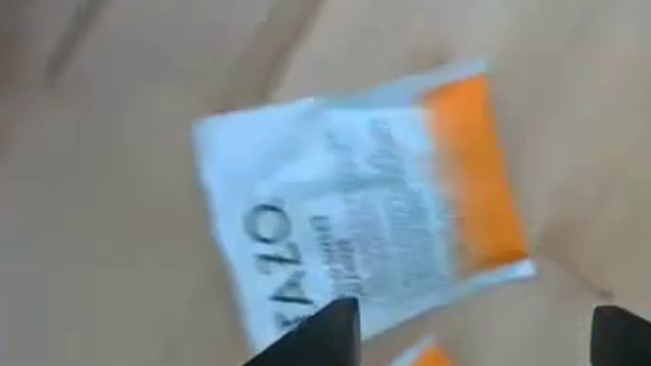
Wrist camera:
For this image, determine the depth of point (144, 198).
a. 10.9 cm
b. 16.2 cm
b.

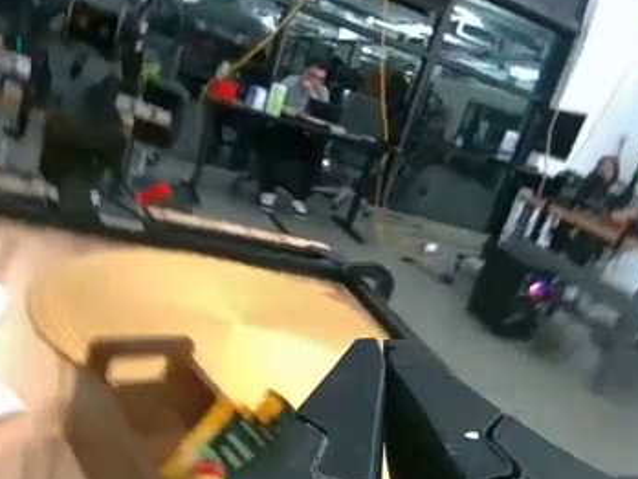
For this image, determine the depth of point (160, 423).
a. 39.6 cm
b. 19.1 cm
a.

